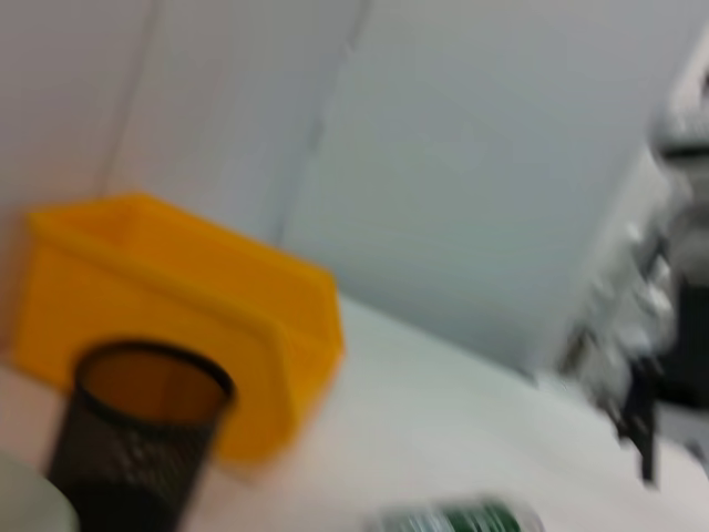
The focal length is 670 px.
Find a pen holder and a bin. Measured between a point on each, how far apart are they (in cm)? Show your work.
Pen holder: pixel (139, 444), depth ≈ 30.6 cm
Bin: pixel (188, 323), depth ≈ 42.8 cm
Gap in the image plane ≈ 4.6 cm
Depth gap = 42.8 - 30.6 = 12.2 cm
Total distance = √(gap in the image plane² + depth gap²) = √(4.6² + 12.2²) = 13.0 cm
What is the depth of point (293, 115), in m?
0.768
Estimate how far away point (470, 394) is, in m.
0.721
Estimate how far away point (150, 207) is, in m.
0.548
